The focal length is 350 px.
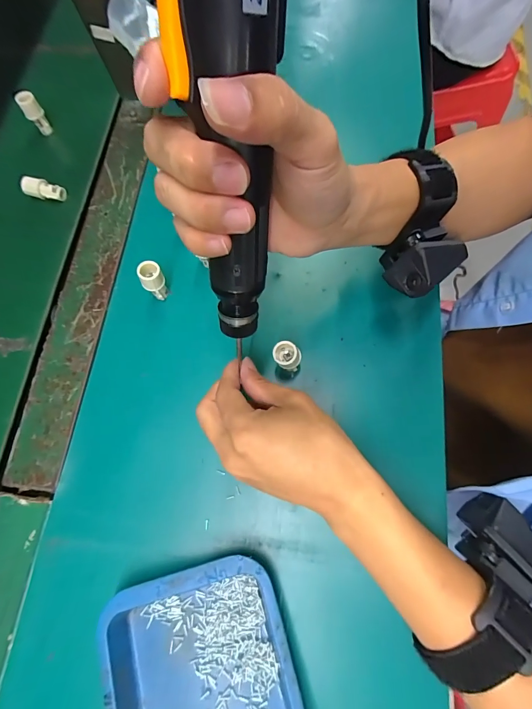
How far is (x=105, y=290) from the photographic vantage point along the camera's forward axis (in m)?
0.34

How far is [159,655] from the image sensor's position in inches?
9.62

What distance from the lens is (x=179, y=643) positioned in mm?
245

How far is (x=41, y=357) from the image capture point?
32.1 cm

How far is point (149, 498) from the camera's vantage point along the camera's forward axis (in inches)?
10.99

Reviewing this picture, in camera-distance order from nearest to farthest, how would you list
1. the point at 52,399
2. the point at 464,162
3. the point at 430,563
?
the point at 430,563, the point at 464,162, the point at 52,399

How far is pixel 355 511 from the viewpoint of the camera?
0.21 m

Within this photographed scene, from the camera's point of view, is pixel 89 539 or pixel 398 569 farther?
pixel 89 539

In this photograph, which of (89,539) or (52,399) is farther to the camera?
(52,399)

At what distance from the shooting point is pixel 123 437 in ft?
0.96

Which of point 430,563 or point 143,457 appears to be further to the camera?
point 143,457

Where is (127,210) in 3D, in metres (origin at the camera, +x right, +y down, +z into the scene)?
(-0.144, -0.150, 0.364)

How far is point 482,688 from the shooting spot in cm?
18.2

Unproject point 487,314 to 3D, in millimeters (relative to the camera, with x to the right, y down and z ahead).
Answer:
(200, -37, 317)

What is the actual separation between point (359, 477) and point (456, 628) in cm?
9.1

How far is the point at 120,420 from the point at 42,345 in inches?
4.40

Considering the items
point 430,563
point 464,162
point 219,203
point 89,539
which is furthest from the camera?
point 89,539

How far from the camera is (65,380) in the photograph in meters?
0.31

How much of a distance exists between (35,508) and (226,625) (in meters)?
0.17

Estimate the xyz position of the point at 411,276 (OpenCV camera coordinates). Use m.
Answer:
(0.096, -0.051, 0.231)

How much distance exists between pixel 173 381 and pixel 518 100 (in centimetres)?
156.9

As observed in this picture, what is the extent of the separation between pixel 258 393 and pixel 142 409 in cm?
11.7

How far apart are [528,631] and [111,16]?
0.54 meters
